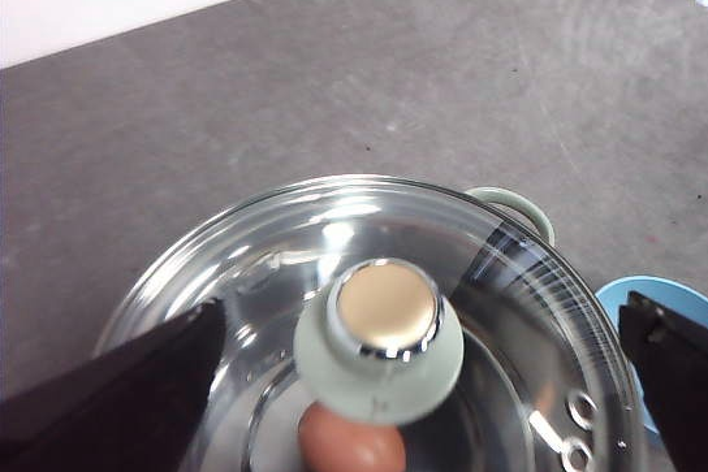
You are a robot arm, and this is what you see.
> Is the lid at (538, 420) in the direction the gripper goes when it moves right in the camera image?
Yes.
> Turn this picture upside down. Is the lid then on the right or left of the brown egg at (358, 459)?
Left.
